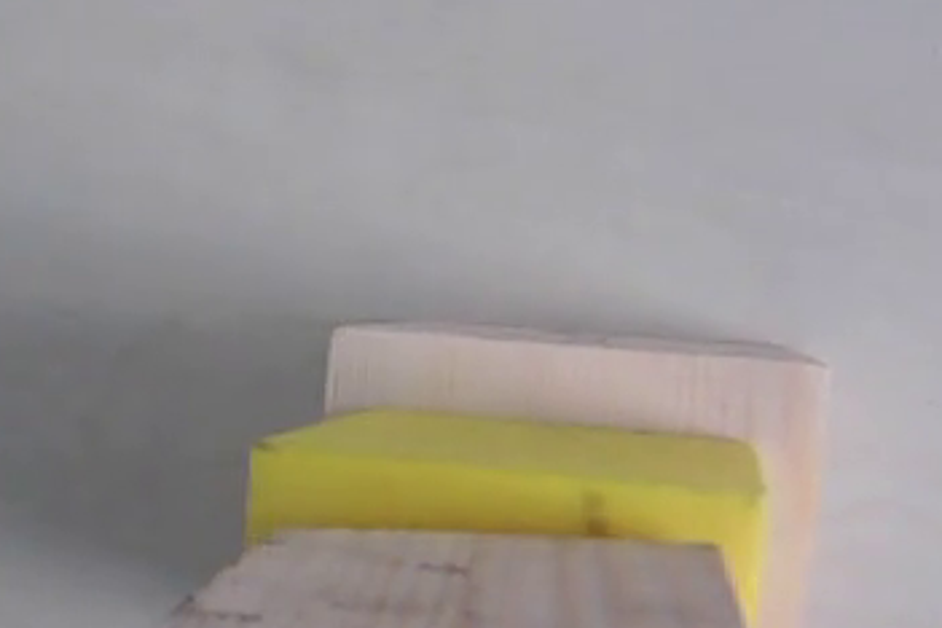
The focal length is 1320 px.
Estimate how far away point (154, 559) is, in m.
0.32
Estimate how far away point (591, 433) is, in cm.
19.7
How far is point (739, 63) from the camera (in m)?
0.28
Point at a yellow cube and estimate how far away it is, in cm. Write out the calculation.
Location: (377, 471)
Edges: (252, 452), (766, 534)
Span in the image = √((766 − 252)² + (534 − 452)²) = 520 px
Actual span ≈ 6.0 cm
Distance = focal length × actual span / span in the image = 1320 × 6.0 / 520 = 15.2 cm
